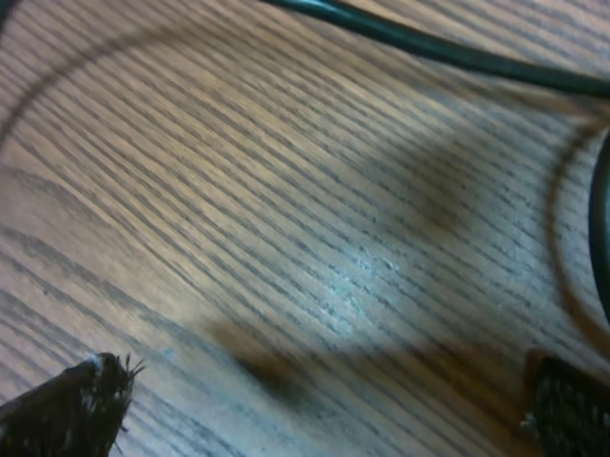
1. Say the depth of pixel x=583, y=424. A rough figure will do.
I'd estimate 73 mm.
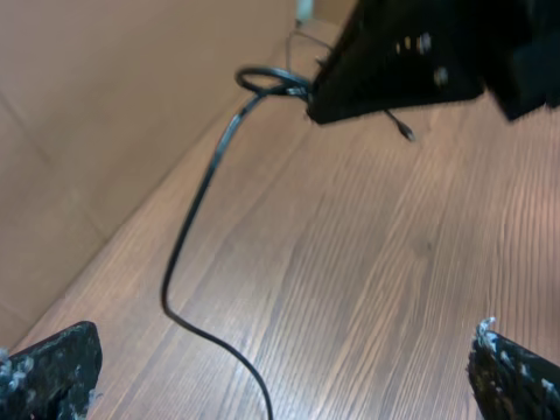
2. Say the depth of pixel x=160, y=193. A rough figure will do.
I'd estimate 639 mm.
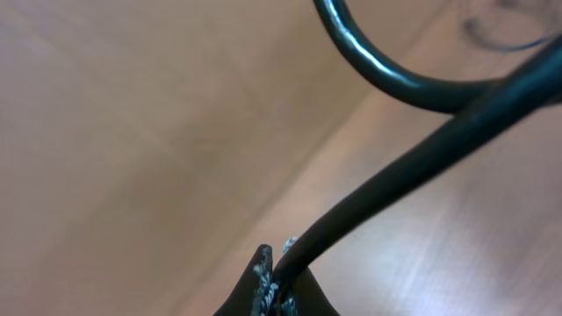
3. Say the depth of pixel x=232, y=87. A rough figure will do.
I'd estimate 385 mm.
